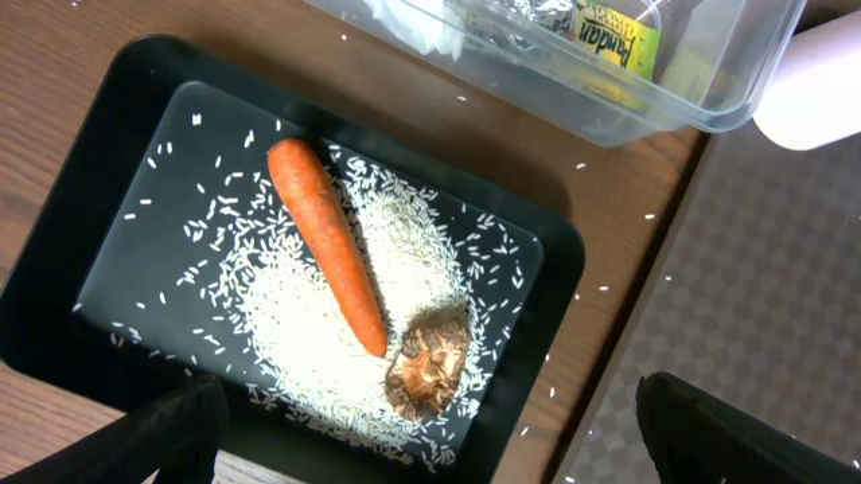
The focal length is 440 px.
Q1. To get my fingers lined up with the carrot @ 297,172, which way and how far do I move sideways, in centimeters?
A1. Roughly 7.3 cm to the left for the carrot @ 297,172.

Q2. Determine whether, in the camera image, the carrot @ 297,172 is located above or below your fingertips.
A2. In the camera image, the carrot @ 297,172 is above the fingertips.

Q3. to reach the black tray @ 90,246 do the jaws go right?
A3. no

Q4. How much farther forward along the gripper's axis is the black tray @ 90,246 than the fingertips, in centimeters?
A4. Something like 15.3 cm.

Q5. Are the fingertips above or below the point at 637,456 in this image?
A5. The fingertips appear above the point at 637,456 in the image.

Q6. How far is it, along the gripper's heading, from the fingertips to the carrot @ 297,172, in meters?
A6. Approximately 0.160 m.

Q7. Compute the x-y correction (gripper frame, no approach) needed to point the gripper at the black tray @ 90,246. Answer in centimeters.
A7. To line the gripper up with the black tray @ 90,246 in its own frame, it should move 19.8 cm to the left and 4.0 cm down.

